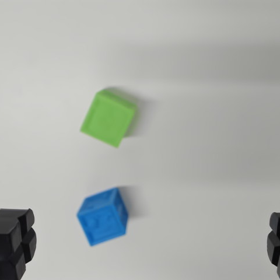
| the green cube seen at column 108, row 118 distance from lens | 375 millimeters |
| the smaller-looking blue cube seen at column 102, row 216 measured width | 73 millimeters |
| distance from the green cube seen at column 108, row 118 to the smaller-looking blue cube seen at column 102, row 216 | 137 millimeters |
